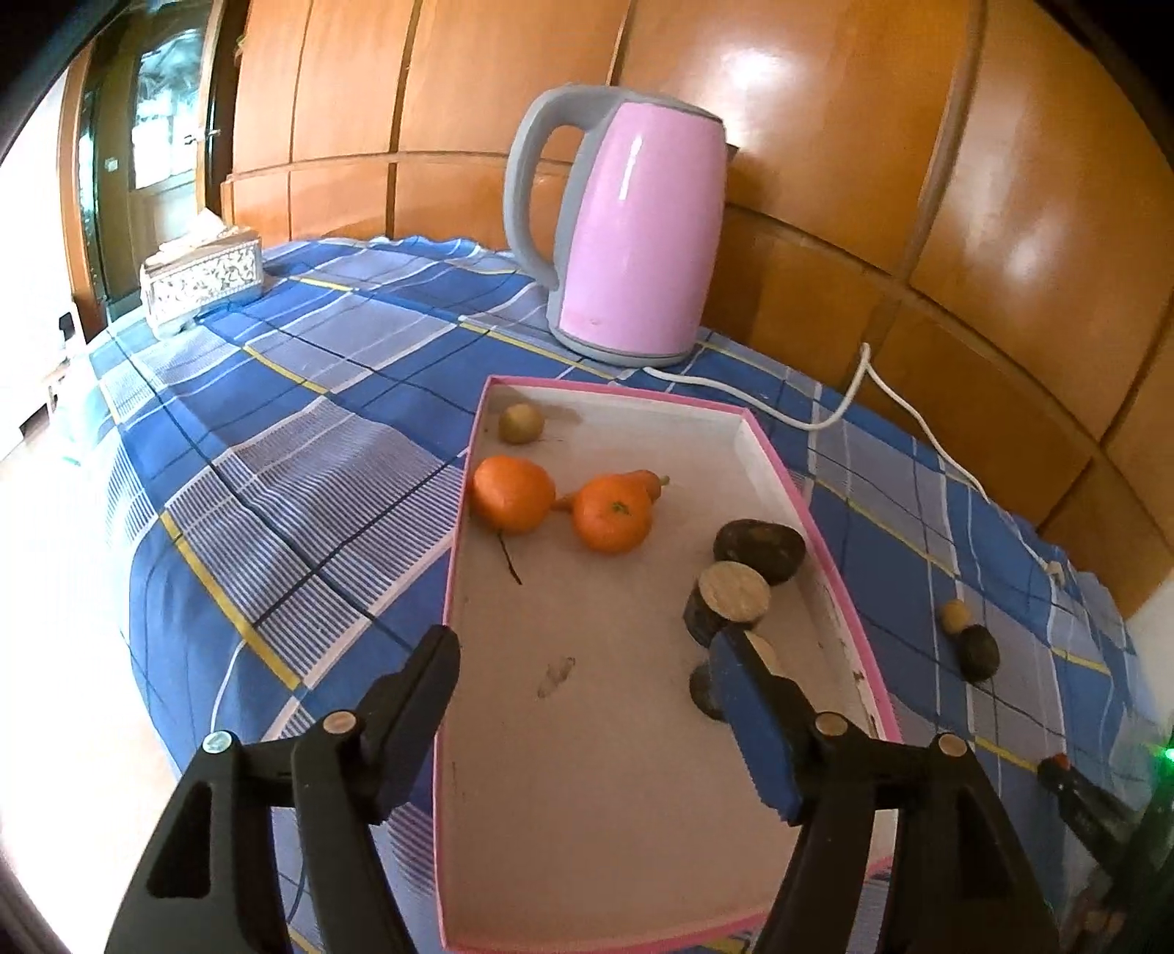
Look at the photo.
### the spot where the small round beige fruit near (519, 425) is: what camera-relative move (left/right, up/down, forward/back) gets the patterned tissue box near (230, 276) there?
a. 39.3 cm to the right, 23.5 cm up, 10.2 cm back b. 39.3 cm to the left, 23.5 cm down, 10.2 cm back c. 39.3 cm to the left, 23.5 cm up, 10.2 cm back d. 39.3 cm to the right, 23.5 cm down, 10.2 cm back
d.

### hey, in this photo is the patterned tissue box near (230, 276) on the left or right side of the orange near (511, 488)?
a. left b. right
a.

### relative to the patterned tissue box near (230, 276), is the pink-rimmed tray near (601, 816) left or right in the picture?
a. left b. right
b.

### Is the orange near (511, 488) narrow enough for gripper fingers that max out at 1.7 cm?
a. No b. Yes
a.

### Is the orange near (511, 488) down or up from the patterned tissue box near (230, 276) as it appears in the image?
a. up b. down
b.

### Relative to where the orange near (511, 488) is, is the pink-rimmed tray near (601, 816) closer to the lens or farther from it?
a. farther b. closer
b.

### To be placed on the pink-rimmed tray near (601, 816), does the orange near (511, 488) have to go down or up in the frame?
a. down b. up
a.

